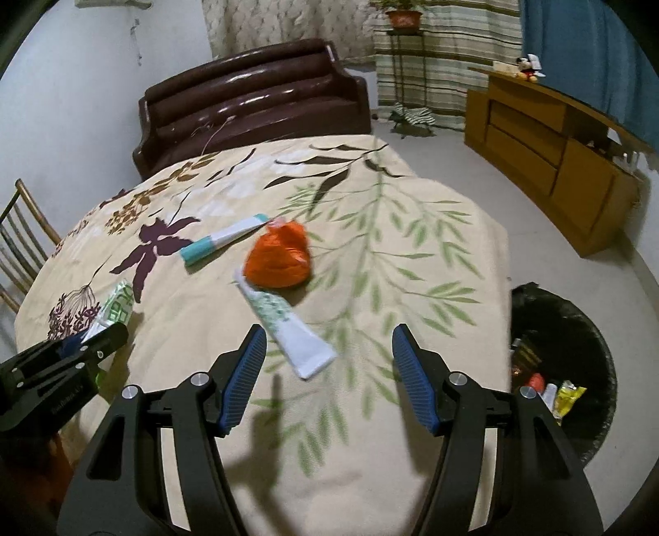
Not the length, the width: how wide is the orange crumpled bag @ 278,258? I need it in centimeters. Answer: Probably around 4.3 cm.
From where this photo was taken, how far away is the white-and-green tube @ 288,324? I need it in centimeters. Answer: It's 14.7 cm away.
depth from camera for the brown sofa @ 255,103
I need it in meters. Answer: That's 1.778 m.
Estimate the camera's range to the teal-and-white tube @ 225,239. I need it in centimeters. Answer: Somewhere near 21.1 cm.
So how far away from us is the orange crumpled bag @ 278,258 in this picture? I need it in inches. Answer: That's 6.0 in.
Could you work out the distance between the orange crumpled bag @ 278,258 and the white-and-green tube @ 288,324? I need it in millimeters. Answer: approx 40 mm
